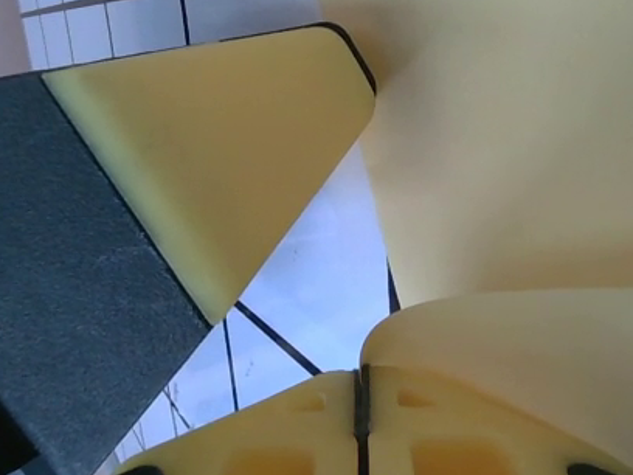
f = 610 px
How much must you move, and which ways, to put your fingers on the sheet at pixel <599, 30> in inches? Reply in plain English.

1.1 inches right, 2.2 inches up and 0.1 inches forward in the hand's frame.

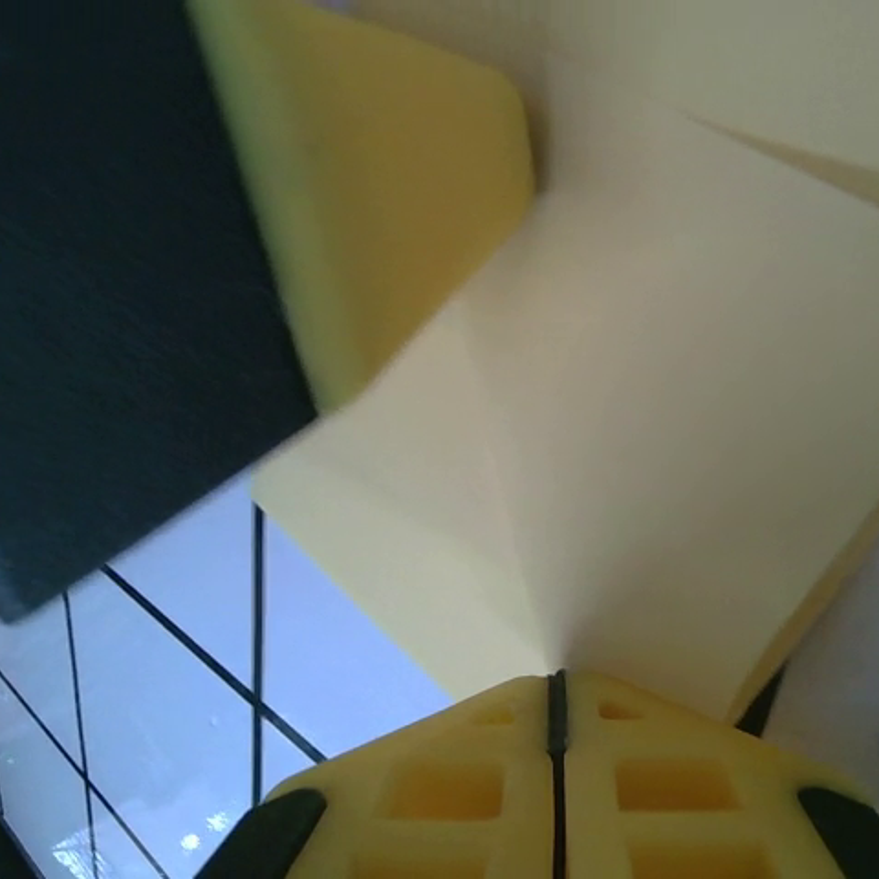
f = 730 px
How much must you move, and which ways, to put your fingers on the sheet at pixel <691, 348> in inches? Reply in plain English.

0.6 inches right, 1.8 inches up and 0.4 inches forward in the hand's frame.

